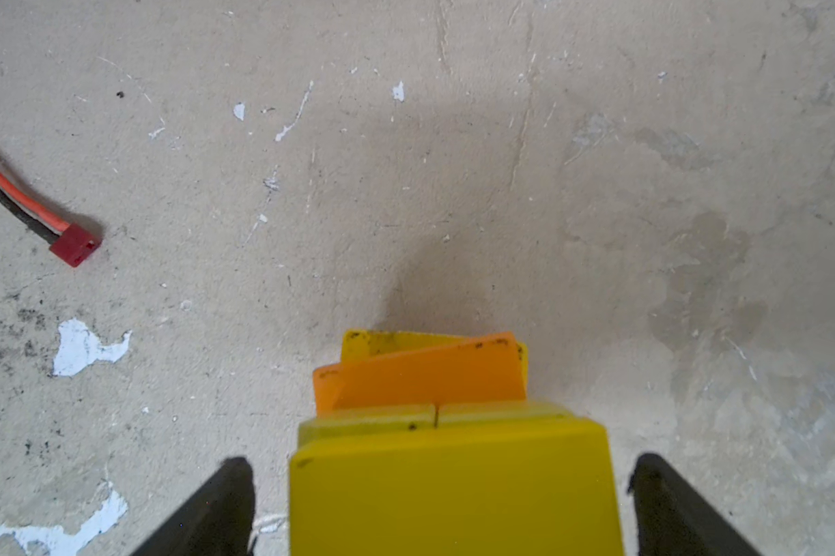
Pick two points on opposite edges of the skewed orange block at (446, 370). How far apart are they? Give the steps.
Physical size ≈ 5.8 cm
Opposite edges: (313, 381), (521, 365)
Size in the image = √((521 - 313)² + (381 - 365)²) = 209 px
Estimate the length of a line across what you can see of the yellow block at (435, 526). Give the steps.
Physical size ≈ 5.8 cm
Opposite edges: (290, 537), (617, 514)
Size in the image = √((617 - 290)² + (537 - 514)²) = 328 px
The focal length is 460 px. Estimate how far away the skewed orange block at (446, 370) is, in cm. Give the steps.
Depth = focal length × physical size / size in the image = 460 × 5.8 / 209 = 12.8 cm
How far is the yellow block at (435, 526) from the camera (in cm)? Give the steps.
Depth = focal length × physical size / size in the image = 460 × 5.8 / 328 = 8.1 cm
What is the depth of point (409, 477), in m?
0.083
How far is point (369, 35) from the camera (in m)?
0.214
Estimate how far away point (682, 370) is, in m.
0.184
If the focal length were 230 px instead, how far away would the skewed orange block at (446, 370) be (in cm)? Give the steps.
Depth = focal length × physical size / size in the image = 230 × 5.8 / 209 = 6.4 cm
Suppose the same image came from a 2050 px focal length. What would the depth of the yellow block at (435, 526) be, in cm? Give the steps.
Depth = focal length × physical size / size in the image = 2050 × 5.8 / 328 = 36.2 cm
